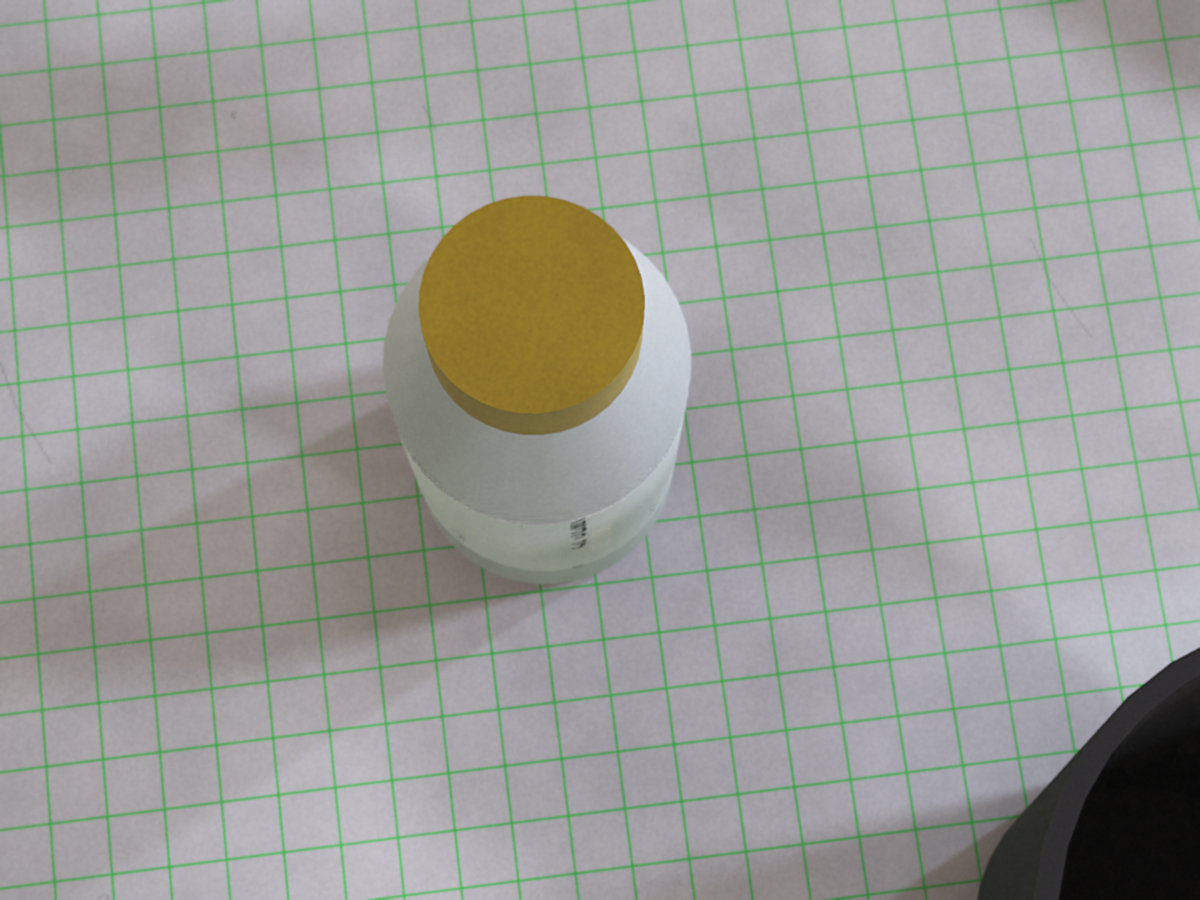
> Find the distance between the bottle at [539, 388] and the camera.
The camera is 28.4 centimetres from the bottle at [539, 388].
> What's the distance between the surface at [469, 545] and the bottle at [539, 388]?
Around 8.0 centimetres.
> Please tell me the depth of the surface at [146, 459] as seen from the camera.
Maybe 38.2 centimetres.
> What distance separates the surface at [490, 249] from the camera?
Its depth is about 28.8 centimetres.
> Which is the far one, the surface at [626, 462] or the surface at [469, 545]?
I think the surface at [469, 545].
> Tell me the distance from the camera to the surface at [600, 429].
It's about 30.1 centimetres away.
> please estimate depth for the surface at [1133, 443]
That's 38.4 centimetres.
